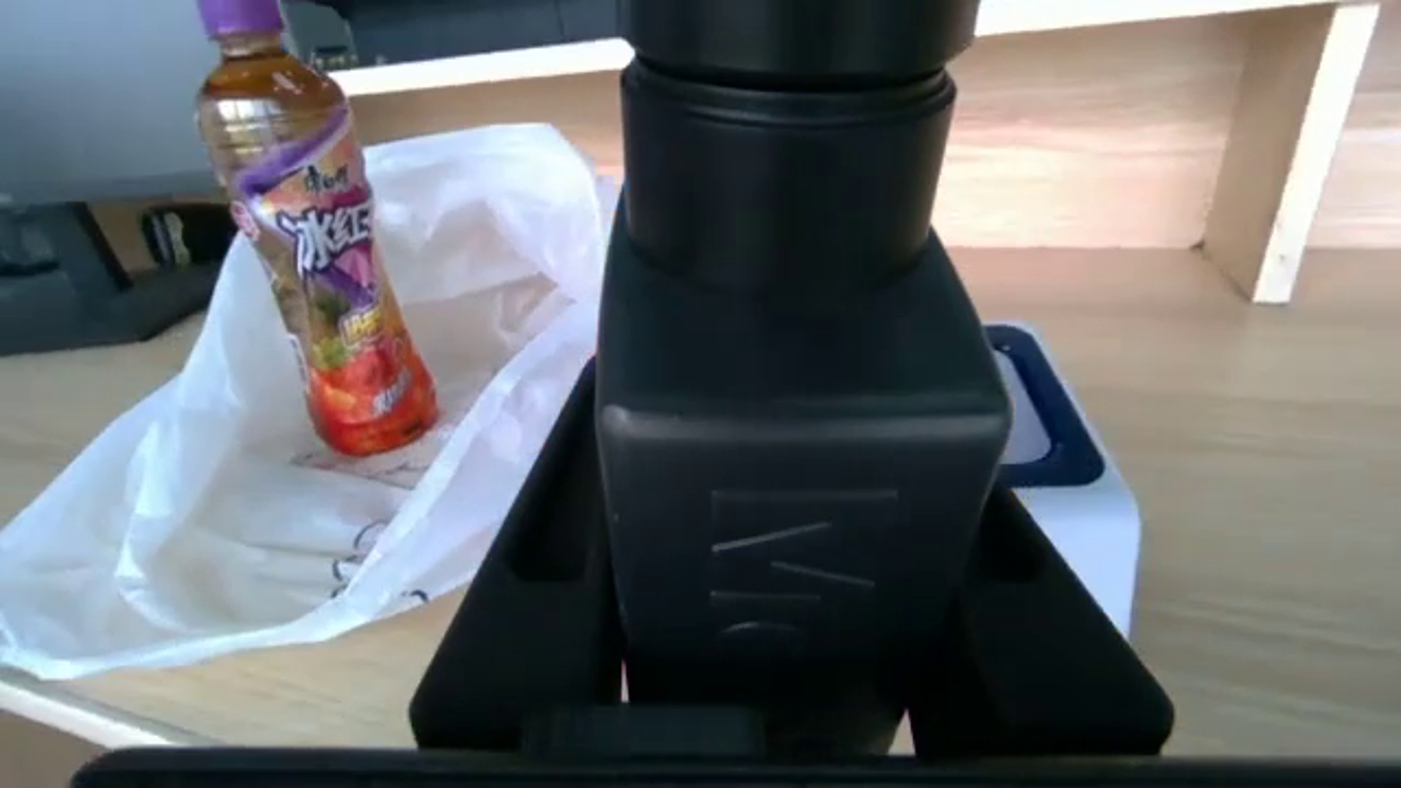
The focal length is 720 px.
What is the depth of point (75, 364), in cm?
57.1
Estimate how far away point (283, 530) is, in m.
0.31
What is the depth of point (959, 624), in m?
0.07
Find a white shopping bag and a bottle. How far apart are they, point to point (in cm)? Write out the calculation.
White shopping bag: pixel (215, 539), depth ~ 29.5 cm
Bottle: pixel (274, 108), depth ~ 29.7 cm
Gap across the image ~ 18.2 cm
Depth gap = 29.7 - 29.5 = 0.2 cm
Total distance = sqrt(gap across the image**2 + depth gap**2) = sqrt(18.2**2 + 0.2**2) = 18.2 cm
